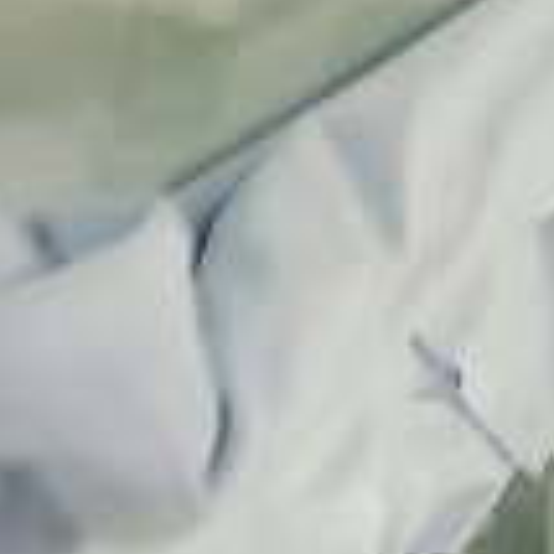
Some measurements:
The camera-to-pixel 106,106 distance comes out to 28 centimeters.
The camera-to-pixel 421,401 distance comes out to 46 centimeters.
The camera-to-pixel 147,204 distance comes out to 31 centimeters.
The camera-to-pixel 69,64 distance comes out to 27 centimeters.
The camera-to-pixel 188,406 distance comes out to 34 centimeters.
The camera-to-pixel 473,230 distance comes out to 45 centimeters.
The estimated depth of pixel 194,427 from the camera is 34 centimeters.
